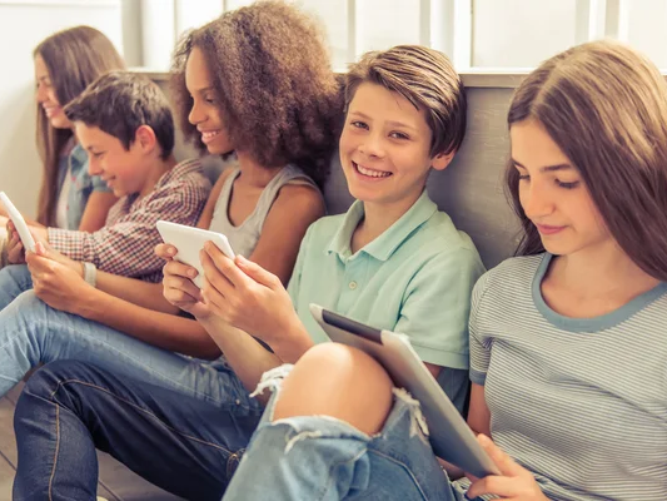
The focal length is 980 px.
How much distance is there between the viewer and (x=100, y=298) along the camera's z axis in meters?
1.75

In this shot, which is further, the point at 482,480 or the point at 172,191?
the point at 172,191

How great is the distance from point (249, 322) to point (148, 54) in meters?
1.73

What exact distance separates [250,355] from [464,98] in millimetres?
537

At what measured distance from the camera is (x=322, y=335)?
1.60 metres

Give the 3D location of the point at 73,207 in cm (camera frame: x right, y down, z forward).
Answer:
(-69, -11, 261)

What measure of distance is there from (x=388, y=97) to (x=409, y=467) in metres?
0.64

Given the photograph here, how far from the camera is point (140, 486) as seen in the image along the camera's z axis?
1890mm

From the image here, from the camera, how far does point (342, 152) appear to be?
159 centimetres

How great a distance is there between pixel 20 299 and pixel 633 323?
1.06 m

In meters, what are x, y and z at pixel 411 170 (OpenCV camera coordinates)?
(0.12, -0.12, 1.53)

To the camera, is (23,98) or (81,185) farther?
(23,98)

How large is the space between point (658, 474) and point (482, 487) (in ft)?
0.75

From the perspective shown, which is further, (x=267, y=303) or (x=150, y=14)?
(x=150, y=14)

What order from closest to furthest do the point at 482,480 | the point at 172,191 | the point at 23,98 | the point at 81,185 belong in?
1. the point at 482,480
2. the point at 172,191
3. the point at 81,185
4. the point at 23,98

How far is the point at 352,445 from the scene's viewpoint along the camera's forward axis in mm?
1040

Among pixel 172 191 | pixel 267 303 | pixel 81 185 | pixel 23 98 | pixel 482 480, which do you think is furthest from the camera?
pixel 23 98

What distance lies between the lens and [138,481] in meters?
1.91

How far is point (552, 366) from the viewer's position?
1228 mm

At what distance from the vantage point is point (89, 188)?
2591mm

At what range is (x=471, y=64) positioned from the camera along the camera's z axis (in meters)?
1.94

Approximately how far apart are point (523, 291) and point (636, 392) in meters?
0.22

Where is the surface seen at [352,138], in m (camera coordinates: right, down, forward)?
(0.03, -0.18, 1.57)
